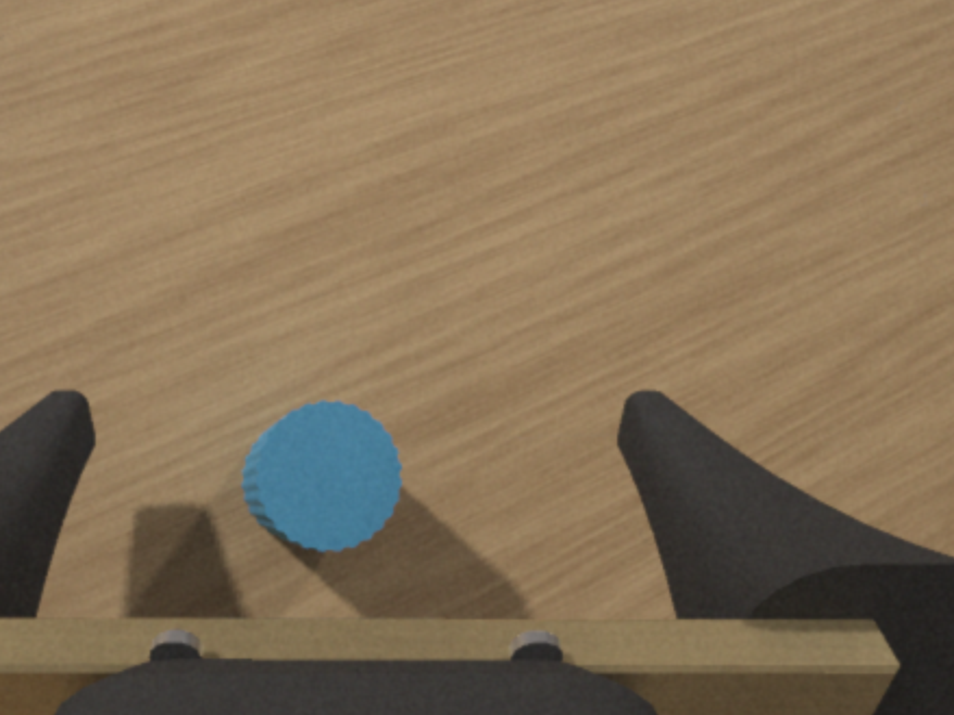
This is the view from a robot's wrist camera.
The surface at <88, 385>, the cap: which is nearer to the fingertips?
The cap
